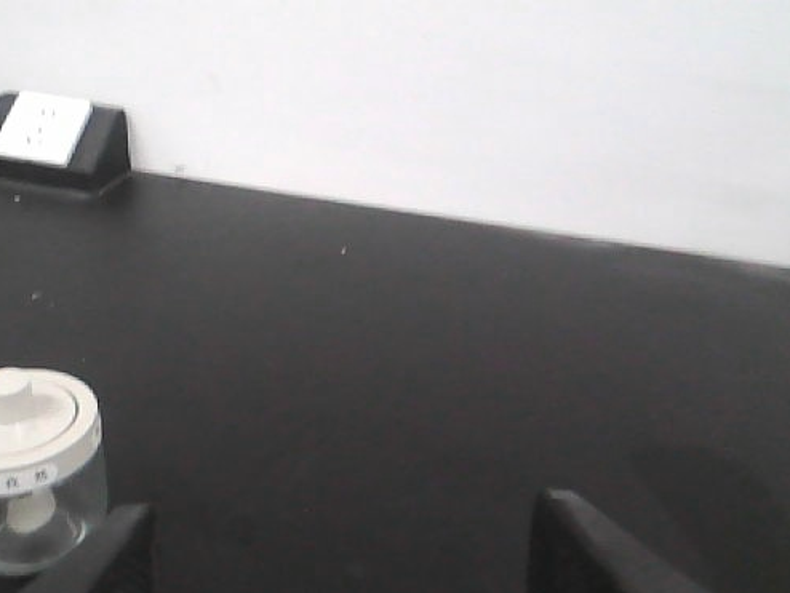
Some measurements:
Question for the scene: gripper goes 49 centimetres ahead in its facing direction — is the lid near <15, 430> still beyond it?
No.
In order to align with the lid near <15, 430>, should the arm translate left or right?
left
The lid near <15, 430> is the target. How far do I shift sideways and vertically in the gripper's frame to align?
Left: 15.5 centimetres; down: 10.0 centimetres.
